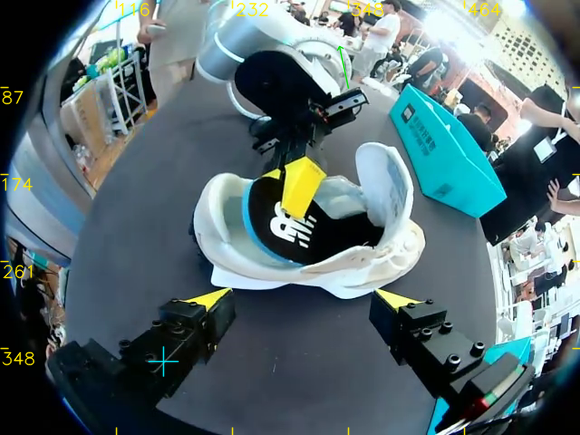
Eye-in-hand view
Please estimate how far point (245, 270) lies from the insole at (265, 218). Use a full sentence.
Going straight from point (245, 270) to the insole at (265, 218) covers 4.8 cm.
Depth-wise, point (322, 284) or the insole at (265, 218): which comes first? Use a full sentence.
Checking point (322, 284) against the insole at (265, 218), the one with less depth is the insole at (265, 218).
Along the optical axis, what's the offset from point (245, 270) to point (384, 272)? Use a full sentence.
The extra depth of point (384, 272) over point (245, 270) is 5.5 cm.
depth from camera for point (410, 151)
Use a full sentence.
The range from the camera to point (410, 151) is 42.0 cm.
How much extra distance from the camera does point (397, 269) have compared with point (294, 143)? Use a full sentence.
The difference in camera distance, point (397, 269) minus point (294, 143), is 4.4 cm.
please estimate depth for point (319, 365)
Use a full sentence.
From where the picture was taken, point (319, 365) is about 17.7 cm away.
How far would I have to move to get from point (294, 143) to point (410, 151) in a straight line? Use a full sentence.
The direct distance between point (294, 143) and point (410, 151) works out to 41.3 cm.
